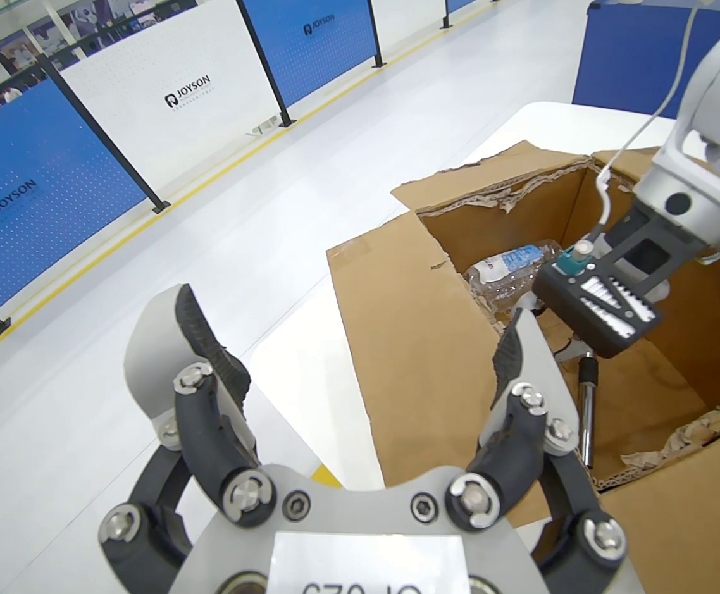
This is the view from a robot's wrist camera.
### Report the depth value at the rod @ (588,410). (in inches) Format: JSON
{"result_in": 12.4}

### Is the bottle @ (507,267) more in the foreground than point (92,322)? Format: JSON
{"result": true}

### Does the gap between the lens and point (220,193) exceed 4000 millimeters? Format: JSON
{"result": false}

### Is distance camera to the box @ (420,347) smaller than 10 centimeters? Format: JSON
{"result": false}

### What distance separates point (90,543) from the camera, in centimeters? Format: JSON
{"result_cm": 98.0}

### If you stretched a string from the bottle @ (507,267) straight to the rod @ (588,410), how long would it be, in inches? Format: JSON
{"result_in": 7.5}

